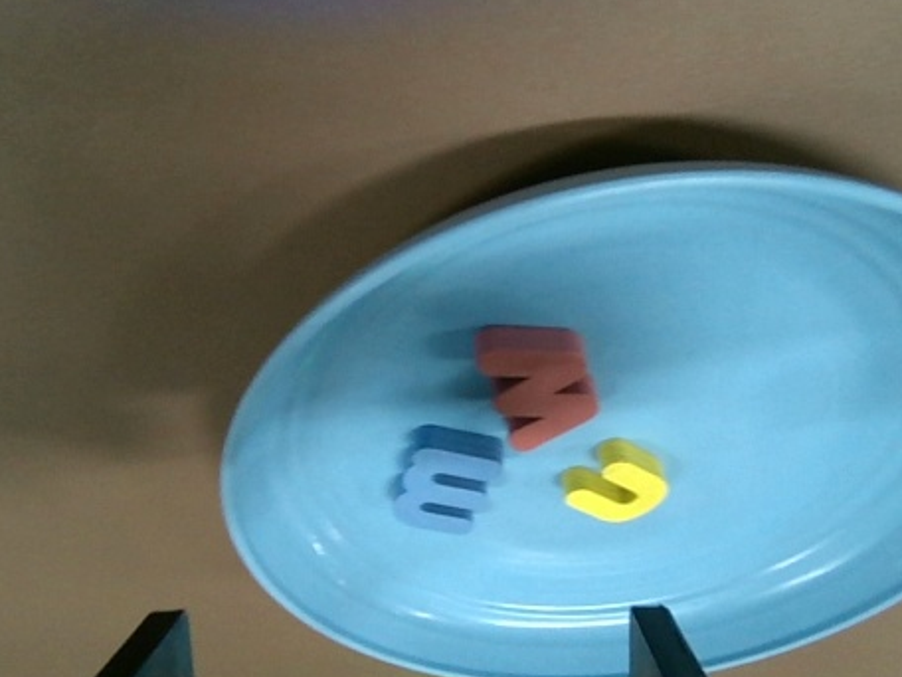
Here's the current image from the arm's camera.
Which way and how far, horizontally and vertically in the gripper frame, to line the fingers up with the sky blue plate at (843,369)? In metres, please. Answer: 0.104m to the right, 0.050m up
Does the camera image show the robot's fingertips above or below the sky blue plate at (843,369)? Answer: Below
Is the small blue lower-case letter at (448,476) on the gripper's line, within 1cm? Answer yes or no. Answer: No
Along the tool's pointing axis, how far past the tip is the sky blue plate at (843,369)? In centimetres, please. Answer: 2.7cm
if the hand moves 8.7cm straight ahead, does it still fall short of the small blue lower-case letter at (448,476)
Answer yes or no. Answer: No
